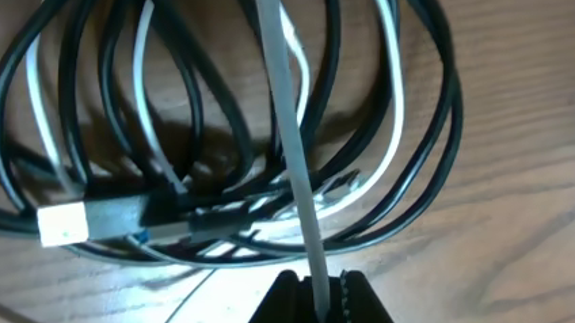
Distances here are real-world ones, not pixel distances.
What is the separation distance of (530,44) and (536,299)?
13.9cm

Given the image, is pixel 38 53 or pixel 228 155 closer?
pixel 38 53

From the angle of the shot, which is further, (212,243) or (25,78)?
(212,243)

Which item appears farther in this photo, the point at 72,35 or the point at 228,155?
the point at 228,155

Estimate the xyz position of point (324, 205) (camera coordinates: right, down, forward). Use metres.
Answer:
(0.016, 0.018, 0.186)

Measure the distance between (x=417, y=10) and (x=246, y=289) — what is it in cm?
13.5

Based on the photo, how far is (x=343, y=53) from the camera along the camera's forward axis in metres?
0.171

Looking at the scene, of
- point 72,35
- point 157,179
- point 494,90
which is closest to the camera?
point 72,35

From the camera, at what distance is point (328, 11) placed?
6.47 inches

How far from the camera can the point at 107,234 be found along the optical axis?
14.6 centimetres

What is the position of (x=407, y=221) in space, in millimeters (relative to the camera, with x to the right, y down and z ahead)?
(52, 26, 189)

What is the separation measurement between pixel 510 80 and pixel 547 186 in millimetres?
62

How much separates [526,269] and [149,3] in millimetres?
220

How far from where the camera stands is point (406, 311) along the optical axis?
0.216 meters

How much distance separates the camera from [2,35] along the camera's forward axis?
14.6cm

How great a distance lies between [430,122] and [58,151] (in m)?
0.141

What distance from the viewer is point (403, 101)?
0.175 metres

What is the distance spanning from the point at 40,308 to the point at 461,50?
0.648ft

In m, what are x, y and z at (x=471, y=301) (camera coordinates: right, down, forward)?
(0.095, 0.073, 0.224)

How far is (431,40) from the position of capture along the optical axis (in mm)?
177

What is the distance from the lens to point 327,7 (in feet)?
0.539

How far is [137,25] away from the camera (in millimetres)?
151

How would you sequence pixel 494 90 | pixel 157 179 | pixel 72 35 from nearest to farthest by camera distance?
pixel 72 35 → pixel 157 179 → pixel 494 90
